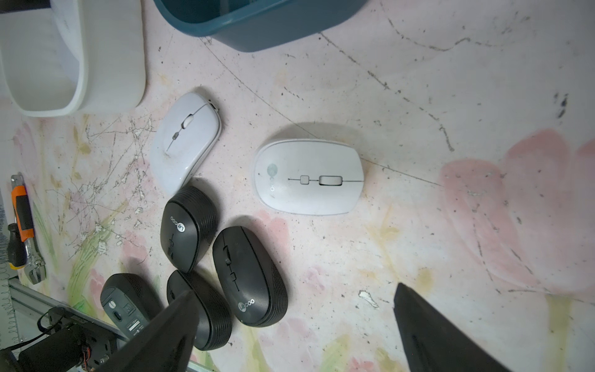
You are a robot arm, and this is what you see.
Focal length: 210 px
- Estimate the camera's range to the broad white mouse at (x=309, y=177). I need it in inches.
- 6.2 inches
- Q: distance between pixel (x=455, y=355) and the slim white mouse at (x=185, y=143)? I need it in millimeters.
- 224 millimeters
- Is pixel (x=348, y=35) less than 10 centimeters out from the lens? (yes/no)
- No
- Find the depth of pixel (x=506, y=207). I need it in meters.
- 0.139 meters
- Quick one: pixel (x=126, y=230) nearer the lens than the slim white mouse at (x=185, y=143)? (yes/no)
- No
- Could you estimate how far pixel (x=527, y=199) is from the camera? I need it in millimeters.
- 134 millimeters
